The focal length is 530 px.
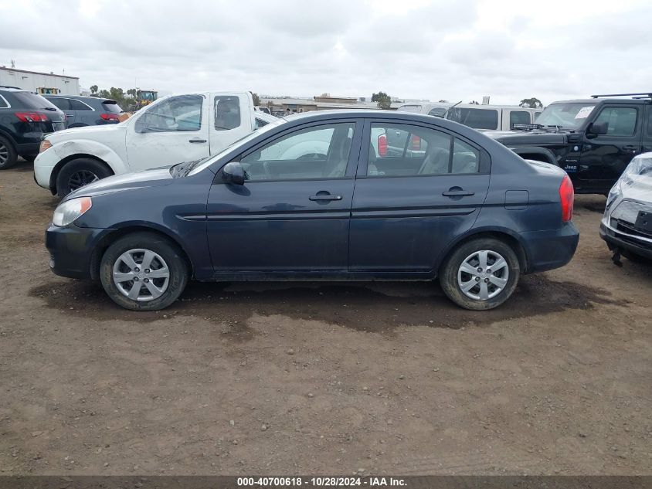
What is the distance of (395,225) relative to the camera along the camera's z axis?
439 cm

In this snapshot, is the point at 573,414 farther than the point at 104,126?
No

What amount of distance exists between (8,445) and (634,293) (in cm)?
548

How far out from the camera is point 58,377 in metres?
3.48

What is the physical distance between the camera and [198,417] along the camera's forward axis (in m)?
3.10

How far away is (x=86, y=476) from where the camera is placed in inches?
103

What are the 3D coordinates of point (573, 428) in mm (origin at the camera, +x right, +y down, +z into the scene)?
(1438, 1068, 3071)

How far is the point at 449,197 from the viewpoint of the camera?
4.41 metres

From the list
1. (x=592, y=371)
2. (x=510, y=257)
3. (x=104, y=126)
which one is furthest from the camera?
(x=104, y=126)

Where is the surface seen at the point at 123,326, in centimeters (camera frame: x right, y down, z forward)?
(-163, 66, 424)

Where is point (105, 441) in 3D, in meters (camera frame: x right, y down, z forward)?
(-1.20, 1.07, 2.87)

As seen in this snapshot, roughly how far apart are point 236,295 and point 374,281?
1.29 metres

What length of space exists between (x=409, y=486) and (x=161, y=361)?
195cm

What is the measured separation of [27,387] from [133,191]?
1713 mm

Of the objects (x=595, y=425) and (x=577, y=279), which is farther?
(x=577, y=279)

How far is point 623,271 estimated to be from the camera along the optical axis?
606cm

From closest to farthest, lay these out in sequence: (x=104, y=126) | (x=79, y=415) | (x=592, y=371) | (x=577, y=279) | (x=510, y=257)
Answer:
(x=79, y=415), (x=592, y=371), (x=510, y=257), (x=577, y=279), (x=104, y=126)

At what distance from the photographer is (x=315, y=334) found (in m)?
4.15

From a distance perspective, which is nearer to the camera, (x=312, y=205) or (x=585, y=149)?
(x=312, y=205)

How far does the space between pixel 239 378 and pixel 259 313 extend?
1.06m

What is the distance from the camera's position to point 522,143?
27.0 feet

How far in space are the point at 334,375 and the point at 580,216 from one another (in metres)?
7.14

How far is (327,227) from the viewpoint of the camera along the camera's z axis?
437 cm
